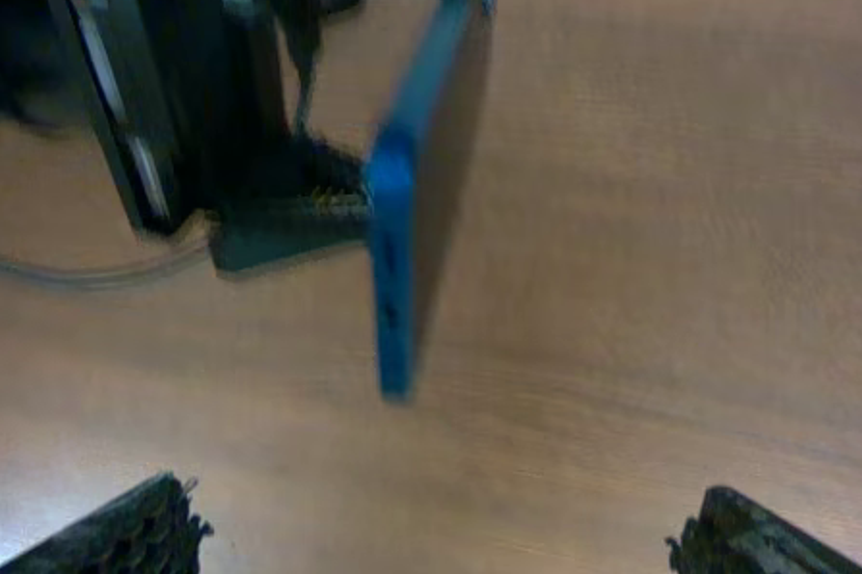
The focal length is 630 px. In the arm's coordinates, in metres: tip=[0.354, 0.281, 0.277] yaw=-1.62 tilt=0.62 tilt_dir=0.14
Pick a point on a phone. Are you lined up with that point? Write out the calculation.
Phone: pixel (405, 228)
Going straight down, the gripper lands at: (511, 427)
Gap right in the image ~ -0.009 m
Gap up in the image ~ 0.049 m
Image right, in the arm's axes = (cos(yaw), sin(yaw)) = (cos(-1.62), sin(-1.62)) = (-0.049, -0.999)
Image up, in the arm's axes = (-sin(yaw), cos(yaw)) = (0.999, -0.049)
Move = gap right * image right + gap up * image up = -0.009 * (-0.049, -0.999) + 0.049 * (0.999, -0.049) = (0.049, 0.007) m
Goal = tip + move = (0.354, 0.281) + (0.049, 0.007) = (0.403, 0.288) m
Length of the move = sqrt(0.049**2 + 0.007**2) = 0.049 m
Lined up (within 0.02 m)? 0.049 >= 0.02, so no
